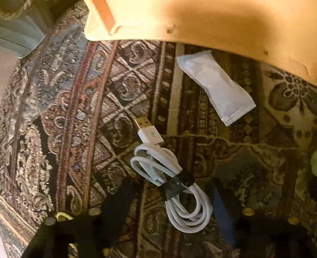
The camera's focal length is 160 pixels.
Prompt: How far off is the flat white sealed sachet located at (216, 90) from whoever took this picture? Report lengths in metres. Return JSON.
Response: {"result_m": 0.13}

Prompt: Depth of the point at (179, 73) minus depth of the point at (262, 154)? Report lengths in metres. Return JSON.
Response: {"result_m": 0.02}

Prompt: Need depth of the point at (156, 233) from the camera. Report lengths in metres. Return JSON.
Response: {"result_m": 0.12}

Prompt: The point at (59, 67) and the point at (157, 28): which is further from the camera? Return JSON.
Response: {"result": "point at (59, 67)"}

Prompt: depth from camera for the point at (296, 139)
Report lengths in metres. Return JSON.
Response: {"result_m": 0.11}

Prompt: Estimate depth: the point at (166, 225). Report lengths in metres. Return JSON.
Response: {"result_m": 0.12}

